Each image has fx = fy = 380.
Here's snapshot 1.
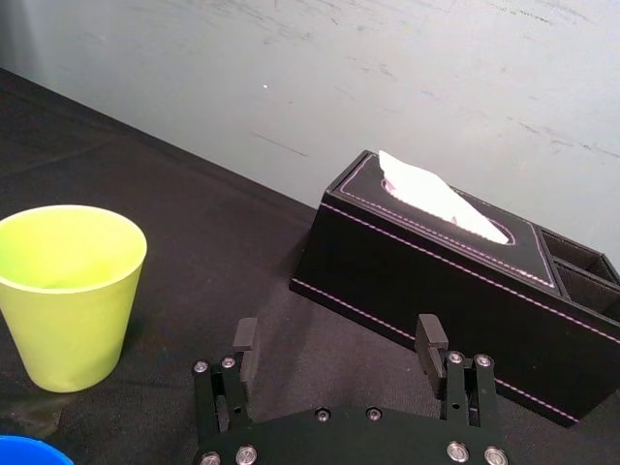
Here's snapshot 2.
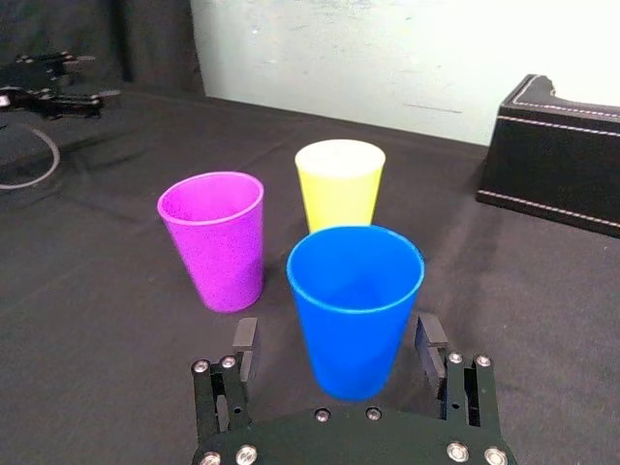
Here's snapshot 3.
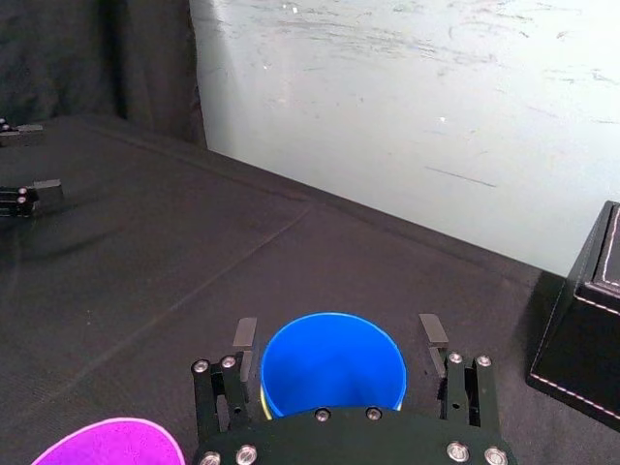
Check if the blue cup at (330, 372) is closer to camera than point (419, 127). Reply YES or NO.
YES

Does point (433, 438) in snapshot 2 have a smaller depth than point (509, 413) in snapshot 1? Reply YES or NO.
YES

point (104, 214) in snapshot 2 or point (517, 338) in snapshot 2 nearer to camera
point (517, 338) in snapshot 2

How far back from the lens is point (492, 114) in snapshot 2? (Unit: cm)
70 cm

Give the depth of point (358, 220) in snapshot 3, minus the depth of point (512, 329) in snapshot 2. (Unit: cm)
20 cm

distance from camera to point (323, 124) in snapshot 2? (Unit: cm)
57 cm

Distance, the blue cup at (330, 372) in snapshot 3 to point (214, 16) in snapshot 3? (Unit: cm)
88 cm

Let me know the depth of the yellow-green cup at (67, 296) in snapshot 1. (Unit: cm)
15 cm

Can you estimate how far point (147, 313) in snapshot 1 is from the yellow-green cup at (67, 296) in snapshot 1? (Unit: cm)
11 cm

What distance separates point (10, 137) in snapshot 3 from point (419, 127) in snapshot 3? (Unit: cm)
56 cm

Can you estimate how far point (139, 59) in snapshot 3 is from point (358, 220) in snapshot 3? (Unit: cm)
63 cm

